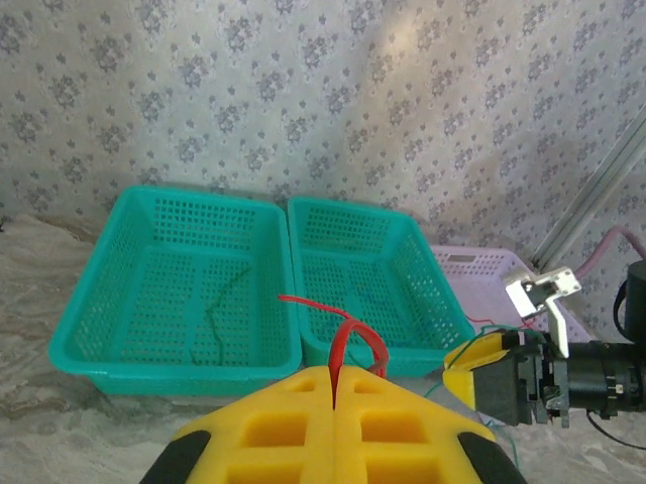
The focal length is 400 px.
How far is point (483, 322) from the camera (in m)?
0.764
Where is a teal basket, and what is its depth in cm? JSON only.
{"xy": [174, 313], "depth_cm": 59.0}
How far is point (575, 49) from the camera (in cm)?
69.9
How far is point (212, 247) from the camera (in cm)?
70.7
